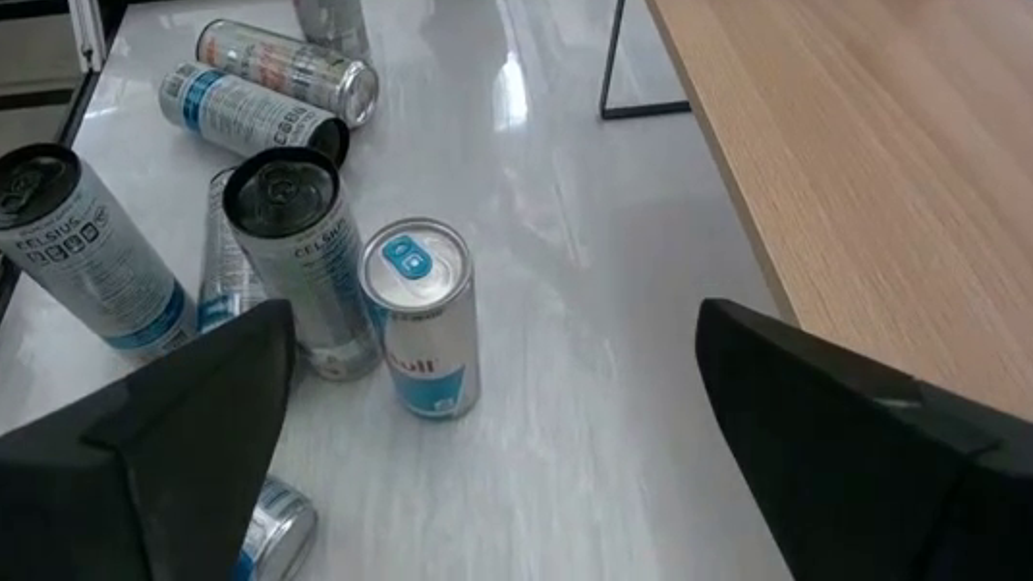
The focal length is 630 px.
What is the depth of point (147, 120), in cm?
55.6
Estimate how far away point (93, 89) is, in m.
0.588
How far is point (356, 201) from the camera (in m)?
0.481
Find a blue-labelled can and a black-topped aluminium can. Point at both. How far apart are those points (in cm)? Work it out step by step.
Blue-labelled can: at (418, 288), depth ≈ 27.6 cm
Black-topped aluminium can: at (45, 207), depth ≈ 29.2 cm
Difference across the image ≈ 18.0 cm
Depth difference = 29.2 − 27.6 = 1.6 cm
Distance = √(difference across the image² + depth difference²) = √(18.0² + 1.6²) = 18.1 cm
